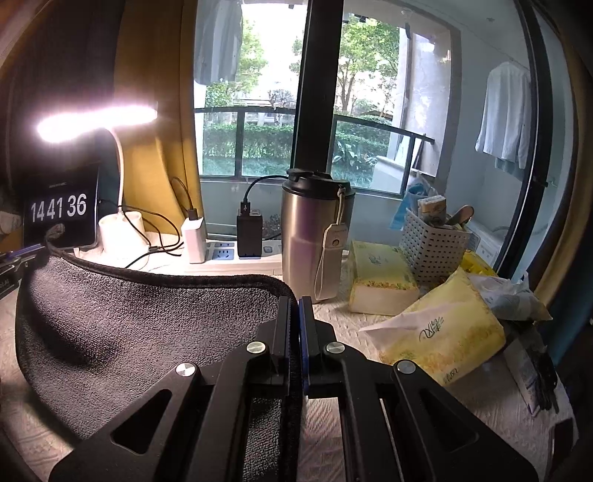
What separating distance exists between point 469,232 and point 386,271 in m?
0.166

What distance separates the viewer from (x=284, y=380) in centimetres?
6.7

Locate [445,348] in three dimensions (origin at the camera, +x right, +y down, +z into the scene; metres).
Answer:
(0.125, 0.088, 0.143)

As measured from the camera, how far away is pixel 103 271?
0.164 metres

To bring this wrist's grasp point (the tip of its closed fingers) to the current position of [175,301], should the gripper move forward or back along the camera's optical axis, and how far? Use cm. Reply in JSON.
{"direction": "forward", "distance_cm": 2.0}

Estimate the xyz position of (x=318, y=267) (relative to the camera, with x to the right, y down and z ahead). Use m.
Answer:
(0.030, 0.030, 0.266)

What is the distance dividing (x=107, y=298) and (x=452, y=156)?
2345mm

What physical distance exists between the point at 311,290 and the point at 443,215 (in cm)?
23.2

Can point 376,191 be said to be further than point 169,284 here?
Yes

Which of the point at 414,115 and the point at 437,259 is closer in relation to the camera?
the point at 437,259

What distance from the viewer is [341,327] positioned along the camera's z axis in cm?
26.7

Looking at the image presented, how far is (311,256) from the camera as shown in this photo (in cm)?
26.4

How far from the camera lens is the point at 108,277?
16.0cm

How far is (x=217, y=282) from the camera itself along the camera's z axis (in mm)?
154

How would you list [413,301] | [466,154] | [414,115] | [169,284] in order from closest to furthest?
[169,284], [413,301], [466,154], [414,115]

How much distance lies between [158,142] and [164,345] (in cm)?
29.6

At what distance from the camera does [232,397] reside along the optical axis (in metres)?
0.052

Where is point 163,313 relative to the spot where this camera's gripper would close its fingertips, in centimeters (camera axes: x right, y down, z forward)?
(-9.7, 1.6, 1.4)

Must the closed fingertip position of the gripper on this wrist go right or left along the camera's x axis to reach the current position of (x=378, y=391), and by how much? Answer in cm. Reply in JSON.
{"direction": "right", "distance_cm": 2.9}

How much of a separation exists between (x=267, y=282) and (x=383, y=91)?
268.1 centimetres

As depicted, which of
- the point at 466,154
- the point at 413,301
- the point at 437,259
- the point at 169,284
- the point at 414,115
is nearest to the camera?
the point at 169,284

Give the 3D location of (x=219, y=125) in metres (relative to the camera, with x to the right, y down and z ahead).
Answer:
(-0.648, -1.026, 1.739)

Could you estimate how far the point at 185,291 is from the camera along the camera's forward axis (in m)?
0.153

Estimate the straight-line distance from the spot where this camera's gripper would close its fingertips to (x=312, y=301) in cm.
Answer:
18.0

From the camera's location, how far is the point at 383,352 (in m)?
0.188

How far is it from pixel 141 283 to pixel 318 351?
0.159 meters
